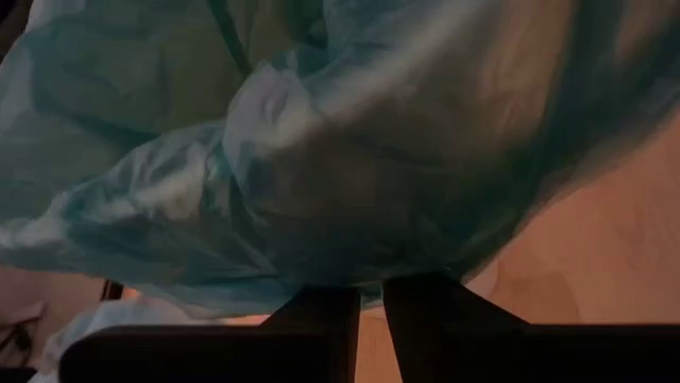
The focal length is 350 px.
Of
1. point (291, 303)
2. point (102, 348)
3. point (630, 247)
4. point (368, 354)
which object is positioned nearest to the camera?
point (102, 348)

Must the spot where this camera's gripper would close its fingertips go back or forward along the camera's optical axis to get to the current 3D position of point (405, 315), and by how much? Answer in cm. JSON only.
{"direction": "back", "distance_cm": 3.1}

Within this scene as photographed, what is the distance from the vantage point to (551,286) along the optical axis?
0.269 m

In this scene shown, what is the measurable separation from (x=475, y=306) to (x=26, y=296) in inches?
124.18

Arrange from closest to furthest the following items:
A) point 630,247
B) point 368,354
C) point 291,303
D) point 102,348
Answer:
point 102,348, point 291,303, point 630,247, point 368,354

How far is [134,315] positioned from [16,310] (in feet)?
9.486

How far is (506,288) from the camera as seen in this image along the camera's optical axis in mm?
283

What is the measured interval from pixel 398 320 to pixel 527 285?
0.239 meters

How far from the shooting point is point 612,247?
26.0cm

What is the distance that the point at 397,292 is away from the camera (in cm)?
8.3

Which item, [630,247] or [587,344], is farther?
[630,247]

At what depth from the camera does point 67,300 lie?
2069 mm

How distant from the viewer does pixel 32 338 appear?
2049mm

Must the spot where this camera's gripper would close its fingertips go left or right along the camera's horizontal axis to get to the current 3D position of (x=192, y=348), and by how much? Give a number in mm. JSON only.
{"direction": "left", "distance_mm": 25}

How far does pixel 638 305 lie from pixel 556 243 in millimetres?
65

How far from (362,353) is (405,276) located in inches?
10.33

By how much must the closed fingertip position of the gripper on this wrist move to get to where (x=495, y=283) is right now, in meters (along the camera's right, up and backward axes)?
(0.119, -0.056, -0.179)

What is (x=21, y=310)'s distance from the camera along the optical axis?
2234mm

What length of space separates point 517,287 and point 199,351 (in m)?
0.298

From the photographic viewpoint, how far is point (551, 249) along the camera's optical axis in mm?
280

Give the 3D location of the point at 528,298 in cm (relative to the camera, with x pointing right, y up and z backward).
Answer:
(14.9, -8.3, -27.3)

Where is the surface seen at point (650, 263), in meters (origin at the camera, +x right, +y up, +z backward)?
(0.224, -0.050, -0.247)

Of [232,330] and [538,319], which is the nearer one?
[232,330]

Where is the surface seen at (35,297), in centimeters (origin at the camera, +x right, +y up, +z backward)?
(-201.7, -67.4, -223.7)

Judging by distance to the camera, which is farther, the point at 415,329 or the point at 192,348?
the point at 415,329

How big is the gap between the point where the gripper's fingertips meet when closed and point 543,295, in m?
0.226

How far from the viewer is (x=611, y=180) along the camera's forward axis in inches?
11.03
